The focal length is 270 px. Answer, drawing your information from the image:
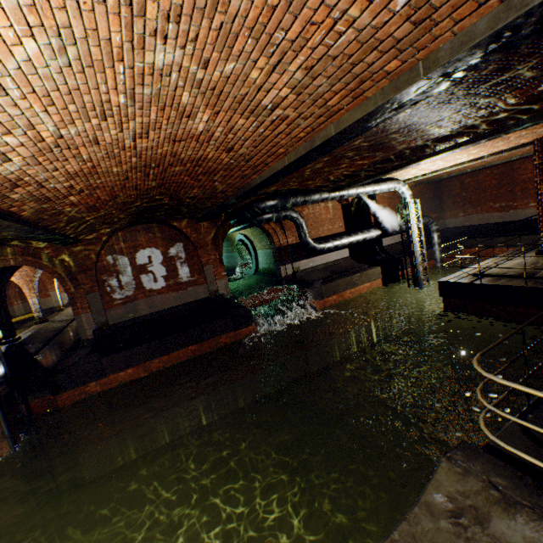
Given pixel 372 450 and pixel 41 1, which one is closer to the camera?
pixel 41 1

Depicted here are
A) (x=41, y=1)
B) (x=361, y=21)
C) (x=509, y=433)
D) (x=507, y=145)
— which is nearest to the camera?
(x=41, y=1)

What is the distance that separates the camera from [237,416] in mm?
12195

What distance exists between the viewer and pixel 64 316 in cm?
2145

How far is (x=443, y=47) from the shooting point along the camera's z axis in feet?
7.45

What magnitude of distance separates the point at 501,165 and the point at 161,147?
2252cm

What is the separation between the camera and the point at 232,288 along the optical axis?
19.8 meters

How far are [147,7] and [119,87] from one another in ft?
3.10

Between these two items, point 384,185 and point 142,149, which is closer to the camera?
point 142,149

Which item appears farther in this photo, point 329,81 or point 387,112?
point 387,112

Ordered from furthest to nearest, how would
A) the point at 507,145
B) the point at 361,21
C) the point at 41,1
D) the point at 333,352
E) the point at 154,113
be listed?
the point at 333,352 > the point at 507,145 > the point at 154,113 > the point at 361,21 > the point at 41,1

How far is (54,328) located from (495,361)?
77.6 feet

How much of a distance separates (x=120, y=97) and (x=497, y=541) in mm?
5407

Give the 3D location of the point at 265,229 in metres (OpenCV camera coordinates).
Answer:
(-0.36, -2.37, 15.33)

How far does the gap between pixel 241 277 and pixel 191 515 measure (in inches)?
617

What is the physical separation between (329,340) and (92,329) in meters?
11.2

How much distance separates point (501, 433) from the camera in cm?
360

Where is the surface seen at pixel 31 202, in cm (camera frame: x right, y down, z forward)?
(-408, -118, 462)

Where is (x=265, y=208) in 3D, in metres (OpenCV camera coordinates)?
(-0.25, -2.50, 10.73)

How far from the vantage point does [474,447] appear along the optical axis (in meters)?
3.19

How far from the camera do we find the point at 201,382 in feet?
38.1

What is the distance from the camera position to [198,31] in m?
2.02

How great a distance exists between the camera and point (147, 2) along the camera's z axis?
5.64 feet
